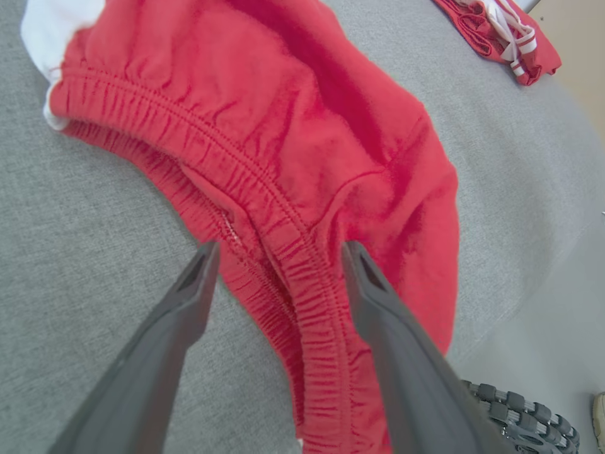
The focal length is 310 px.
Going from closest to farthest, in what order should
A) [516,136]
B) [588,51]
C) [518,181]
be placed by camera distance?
1. [518,181]
2. [516,136]
3. [588,51]

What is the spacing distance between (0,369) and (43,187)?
0.229 ft

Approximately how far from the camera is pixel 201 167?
12.2 cm

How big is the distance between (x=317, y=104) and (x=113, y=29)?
0.290ft

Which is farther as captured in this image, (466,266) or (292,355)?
(466,266)

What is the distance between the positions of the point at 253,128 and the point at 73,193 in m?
0.081

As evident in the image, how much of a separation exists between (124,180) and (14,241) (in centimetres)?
4.7

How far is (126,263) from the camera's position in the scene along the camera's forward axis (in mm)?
121

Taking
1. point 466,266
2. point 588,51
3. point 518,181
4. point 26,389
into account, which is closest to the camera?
point 26,389

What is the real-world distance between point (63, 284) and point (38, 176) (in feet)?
0.159

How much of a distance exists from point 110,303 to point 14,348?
0.034m

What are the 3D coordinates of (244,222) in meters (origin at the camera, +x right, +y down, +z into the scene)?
(-0.025, -0.002, 0.129)

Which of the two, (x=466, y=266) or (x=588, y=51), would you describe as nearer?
(x=466, y=266)

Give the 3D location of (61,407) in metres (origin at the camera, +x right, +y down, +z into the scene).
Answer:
(-0.084, 0.064, 0.099)

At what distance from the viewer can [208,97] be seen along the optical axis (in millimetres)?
123

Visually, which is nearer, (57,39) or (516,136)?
(57,39)

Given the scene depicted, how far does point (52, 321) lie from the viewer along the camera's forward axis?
10.4cm

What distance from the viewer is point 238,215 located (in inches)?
5.02

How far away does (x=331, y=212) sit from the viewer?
0.419ft

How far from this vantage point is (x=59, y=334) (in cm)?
10.4

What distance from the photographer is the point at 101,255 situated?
0.385 ft

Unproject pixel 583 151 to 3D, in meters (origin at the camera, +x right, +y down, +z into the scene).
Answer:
(0.313, -0.084, 0.353)

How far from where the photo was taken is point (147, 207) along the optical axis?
0.131 m
